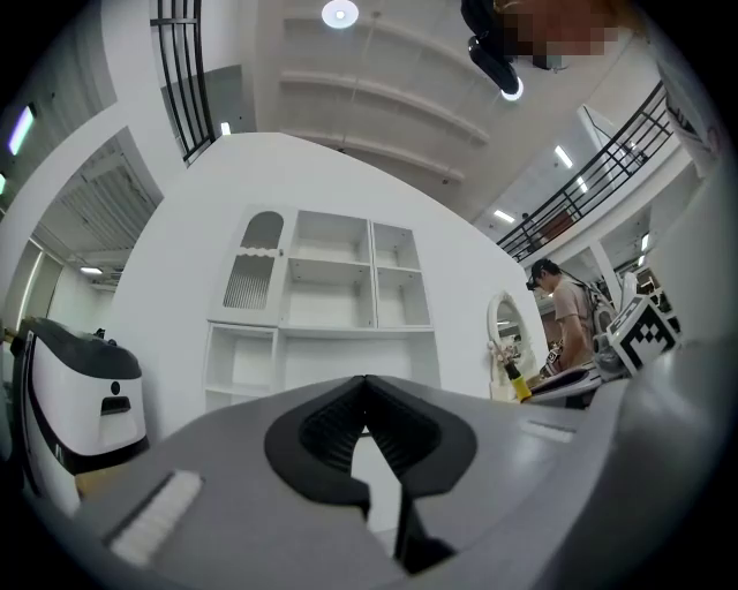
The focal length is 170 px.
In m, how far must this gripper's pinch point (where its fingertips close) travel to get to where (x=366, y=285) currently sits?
0.777

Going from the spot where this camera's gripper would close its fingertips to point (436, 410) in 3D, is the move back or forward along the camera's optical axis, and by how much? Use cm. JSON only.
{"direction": "back", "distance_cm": 5.5}

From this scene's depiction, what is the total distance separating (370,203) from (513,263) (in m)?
1.929

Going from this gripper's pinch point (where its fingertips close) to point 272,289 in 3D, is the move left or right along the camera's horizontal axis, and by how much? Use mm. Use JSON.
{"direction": "left", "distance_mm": 377}

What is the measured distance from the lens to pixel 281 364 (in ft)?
2.232

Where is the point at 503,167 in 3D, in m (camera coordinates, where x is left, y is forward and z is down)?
(-4.215, 3.803, -3.815)

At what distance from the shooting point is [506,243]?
4166mm

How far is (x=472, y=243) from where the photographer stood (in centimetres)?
161.8

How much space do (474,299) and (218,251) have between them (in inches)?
73.61

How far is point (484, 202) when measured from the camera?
15.946 ft

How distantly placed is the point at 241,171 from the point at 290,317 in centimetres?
143.0

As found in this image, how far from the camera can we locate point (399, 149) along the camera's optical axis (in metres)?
4.020

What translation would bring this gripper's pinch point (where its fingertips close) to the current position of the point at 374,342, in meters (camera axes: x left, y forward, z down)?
(-0.040, 0.825, 0.228)

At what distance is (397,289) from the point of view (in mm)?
1103

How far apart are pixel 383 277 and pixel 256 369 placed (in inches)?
31.72

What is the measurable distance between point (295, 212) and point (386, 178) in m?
1.295

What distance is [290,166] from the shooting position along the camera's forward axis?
4.340 ft

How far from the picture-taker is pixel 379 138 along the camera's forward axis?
3776 mm

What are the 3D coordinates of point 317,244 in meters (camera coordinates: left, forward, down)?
(0.308, 1.081, -0.305)

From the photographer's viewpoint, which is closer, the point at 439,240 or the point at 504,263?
the point at 439,240

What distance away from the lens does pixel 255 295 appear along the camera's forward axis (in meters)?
0.620

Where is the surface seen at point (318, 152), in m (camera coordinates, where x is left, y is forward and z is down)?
(0.503, 1.553, -1.510)

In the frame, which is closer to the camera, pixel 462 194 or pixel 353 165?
pixel 353 165

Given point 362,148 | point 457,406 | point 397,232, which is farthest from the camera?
point 362,148

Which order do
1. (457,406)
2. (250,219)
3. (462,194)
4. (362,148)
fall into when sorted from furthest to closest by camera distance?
(462,194)
(362,148)
(250,219)
(457,406)

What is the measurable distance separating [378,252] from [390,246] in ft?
0.308

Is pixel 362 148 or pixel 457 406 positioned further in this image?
pixel 362 148
